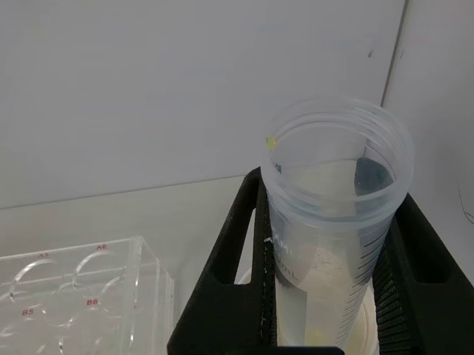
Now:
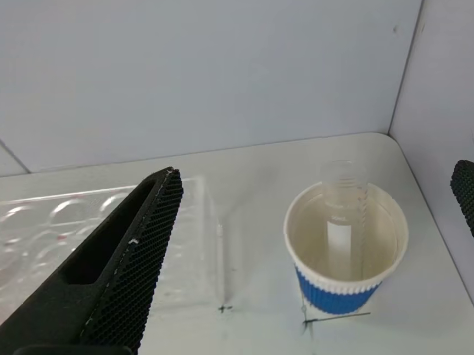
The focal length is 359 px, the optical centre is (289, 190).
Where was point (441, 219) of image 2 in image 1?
hidden
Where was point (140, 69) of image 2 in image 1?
[68, 104]
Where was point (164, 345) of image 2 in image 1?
out of view
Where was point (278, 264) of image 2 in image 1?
hidden
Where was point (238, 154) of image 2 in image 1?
[197, 189]
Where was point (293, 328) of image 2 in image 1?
out of view
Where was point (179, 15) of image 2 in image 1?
[106, 42]
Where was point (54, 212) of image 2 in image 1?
out of view
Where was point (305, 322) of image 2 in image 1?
out of view
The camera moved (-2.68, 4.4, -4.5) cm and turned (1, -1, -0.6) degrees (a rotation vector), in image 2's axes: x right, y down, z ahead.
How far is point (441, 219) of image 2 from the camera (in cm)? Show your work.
Same point in image 1: hidden, so can't triangulate
Depth by eye ≈ 31.6 cm
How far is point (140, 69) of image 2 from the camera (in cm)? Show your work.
Same point in image 1: (68, 104)
Lens distortion: small
Corrected for the turn = (68, 104) rotated by (-1, 1, 0.6) degrees = (78, 109)
Shift in x = 78 − 140 = -62 px
Pixels from centre = 78 − 289 = -211 px
Depth = (focal length × move right − pixels from centre × move ahead) ÷ shift = (359 × (-2.68) − (-211) × (-4.5)) ÷ (-62) = (-962.12 − 949.5) ÷ (-62) = -1911.62 ÷ (-62) = 30.8 cm
